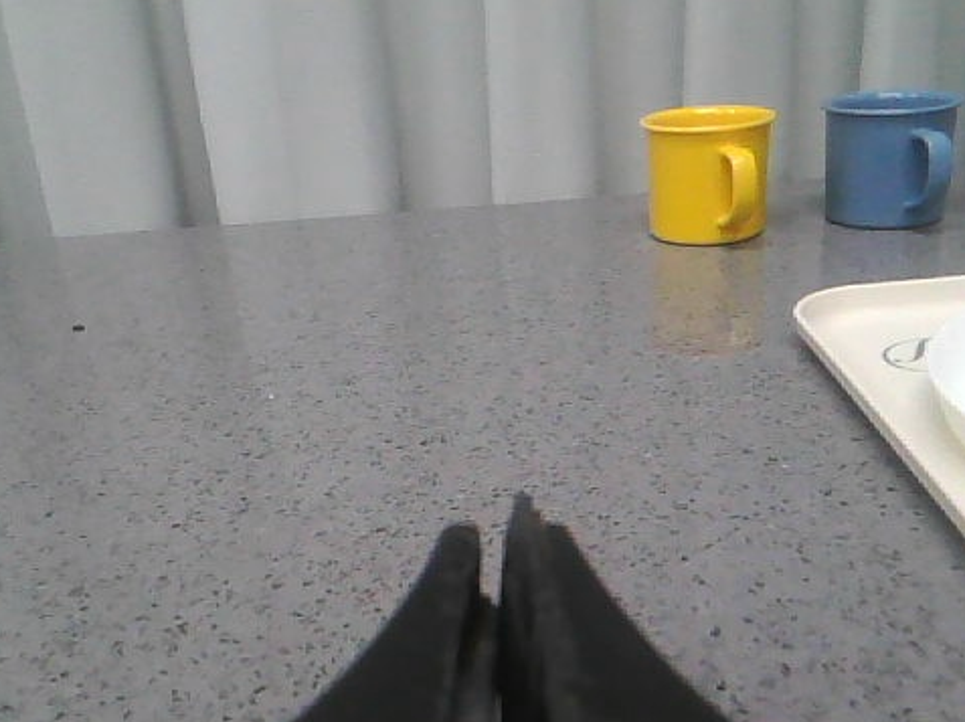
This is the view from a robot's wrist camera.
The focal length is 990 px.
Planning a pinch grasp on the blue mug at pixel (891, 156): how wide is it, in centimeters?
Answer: 7.1cm
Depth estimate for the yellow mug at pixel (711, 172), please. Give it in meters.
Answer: 0.544m
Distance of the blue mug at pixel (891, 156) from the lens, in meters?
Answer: 0.547m
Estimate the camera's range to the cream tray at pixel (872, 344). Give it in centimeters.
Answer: 40.6cm
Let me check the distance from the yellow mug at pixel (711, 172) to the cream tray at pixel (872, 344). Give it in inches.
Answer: 6.8in
